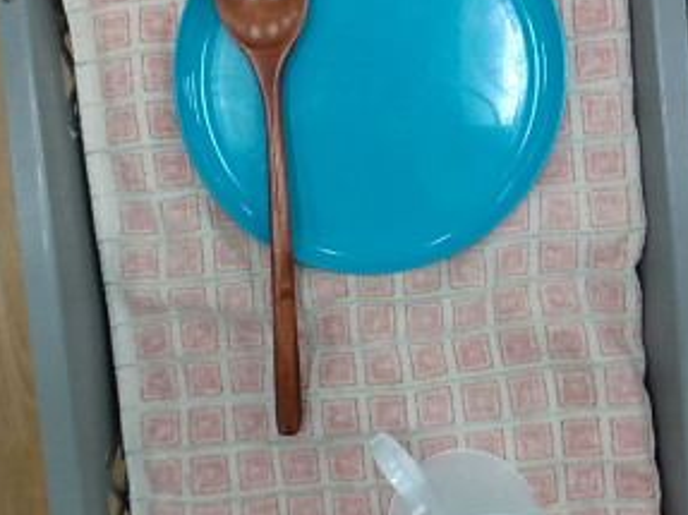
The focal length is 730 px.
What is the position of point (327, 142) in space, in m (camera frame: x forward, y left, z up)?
(0.340, 0.008, 0.054)

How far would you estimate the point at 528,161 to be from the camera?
1.090 feet

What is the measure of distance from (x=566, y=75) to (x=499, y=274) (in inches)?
3.72

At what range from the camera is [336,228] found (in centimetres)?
34.3

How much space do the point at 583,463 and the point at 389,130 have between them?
18.0 centimetres

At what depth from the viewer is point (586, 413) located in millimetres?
344

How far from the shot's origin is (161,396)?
360 mm

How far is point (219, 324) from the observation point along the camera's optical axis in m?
0.35

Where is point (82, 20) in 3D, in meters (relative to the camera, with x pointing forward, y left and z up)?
(0.341, 0.120, 0.110)

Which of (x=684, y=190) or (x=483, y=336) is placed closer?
(x=684, y=190)

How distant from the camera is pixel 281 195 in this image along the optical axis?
329 mm

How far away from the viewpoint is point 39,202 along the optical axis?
32.7 centimetres

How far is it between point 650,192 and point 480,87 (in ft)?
0.29

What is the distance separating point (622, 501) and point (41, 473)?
331mm

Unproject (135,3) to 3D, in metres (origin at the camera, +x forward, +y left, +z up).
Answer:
(0.341, 0.096, 0.118)

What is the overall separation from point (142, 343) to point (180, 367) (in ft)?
0.07

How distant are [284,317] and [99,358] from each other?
97mm

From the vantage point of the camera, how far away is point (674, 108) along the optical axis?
0.32 meters

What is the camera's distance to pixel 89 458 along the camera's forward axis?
0.34m
